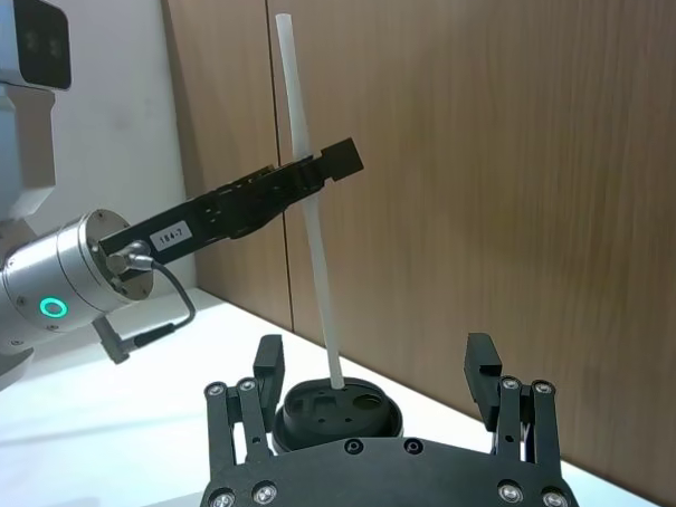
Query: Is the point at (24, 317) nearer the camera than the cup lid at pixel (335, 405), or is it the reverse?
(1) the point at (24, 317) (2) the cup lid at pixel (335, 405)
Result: 1
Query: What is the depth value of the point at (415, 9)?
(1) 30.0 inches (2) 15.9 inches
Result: 2
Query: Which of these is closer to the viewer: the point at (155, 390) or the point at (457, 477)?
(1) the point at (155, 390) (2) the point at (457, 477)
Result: 2
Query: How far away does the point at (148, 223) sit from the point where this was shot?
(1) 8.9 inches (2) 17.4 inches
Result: 1
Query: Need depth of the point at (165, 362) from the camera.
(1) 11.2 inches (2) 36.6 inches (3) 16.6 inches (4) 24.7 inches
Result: 4
